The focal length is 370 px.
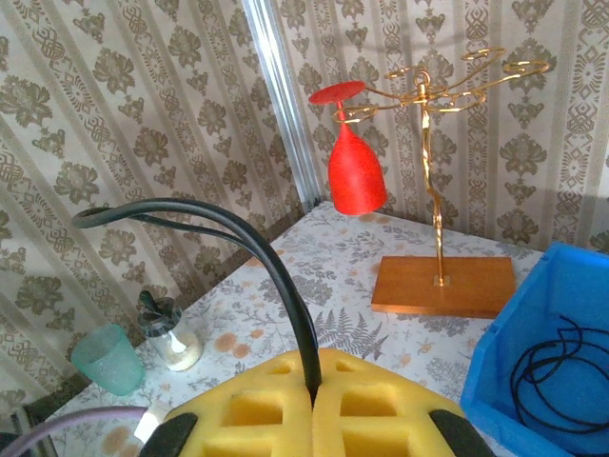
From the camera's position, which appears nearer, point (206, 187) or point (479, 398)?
point (479, 398)

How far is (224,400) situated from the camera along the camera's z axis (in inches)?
2.69

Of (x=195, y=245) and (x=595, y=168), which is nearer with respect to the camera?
(x=595, y=168)

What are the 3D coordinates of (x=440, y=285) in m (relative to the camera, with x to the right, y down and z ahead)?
(0.212, 0.091, 0.592)

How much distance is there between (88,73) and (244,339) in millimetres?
499

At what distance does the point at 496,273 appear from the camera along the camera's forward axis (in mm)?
580

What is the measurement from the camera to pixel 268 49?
787 millimetres

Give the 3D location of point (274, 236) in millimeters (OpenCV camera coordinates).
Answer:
(-84, 21, 955)

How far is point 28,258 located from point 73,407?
250 millimetres

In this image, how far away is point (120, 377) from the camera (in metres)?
0.56

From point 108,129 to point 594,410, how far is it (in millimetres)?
781

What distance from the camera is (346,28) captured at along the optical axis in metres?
0.67

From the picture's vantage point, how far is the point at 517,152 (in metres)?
0.59

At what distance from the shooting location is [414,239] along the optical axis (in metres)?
0.73

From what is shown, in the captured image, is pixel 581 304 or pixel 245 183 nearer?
pixel 581 304

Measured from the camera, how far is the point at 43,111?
1.832 feet

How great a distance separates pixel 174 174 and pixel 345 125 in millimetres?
388

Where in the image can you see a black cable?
(276, 268)
